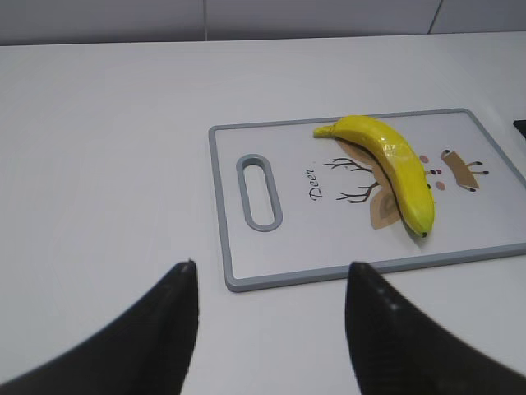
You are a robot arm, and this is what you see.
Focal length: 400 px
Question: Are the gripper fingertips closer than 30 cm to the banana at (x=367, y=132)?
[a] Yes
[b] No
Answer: [b]

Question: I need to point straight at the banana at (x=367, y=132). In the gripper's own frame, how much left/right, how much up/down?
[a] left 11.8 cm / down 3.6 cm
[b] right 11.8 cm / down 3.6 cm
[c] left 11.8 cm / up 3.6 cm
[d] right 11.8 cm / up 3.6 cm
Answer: [b]

